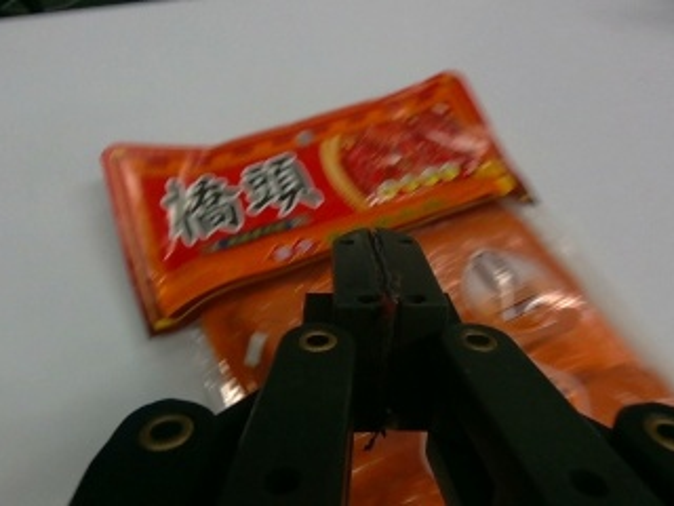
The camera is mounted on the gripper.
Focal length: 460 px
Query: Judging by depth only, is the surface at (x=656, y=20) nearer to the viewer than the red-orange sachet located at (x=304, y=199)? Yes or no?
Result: No.
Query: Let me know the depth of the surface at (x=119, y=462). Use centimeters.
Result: 5.0cm.
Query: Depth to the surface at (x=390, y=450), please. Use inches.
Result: It's 4.9in away.
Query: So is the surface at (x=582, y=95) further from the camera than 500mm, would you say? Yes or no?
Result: No.
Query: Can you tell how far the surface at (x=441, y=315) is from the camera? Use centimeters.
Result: Close to 7.5cm.
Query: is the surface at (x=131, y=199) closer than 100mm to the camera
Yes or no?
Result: No.
